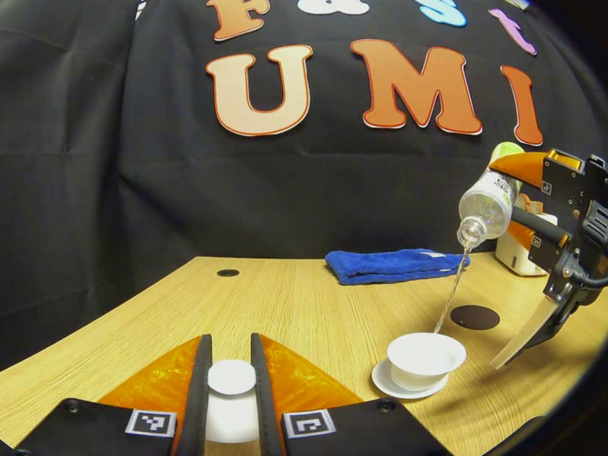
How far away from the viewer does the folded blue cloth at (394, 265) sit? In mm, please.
~629 mm
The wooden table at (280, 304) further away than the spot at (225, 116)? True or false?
False
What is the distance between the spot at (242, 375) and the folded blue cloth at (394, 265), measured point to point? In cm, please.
~58.3 cm
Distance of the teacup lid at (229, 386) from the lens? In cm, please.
~9.3 cm
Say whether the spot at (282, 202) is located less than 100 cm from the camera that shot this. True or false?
True
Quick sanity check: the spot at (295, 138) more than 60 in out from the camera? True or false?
False
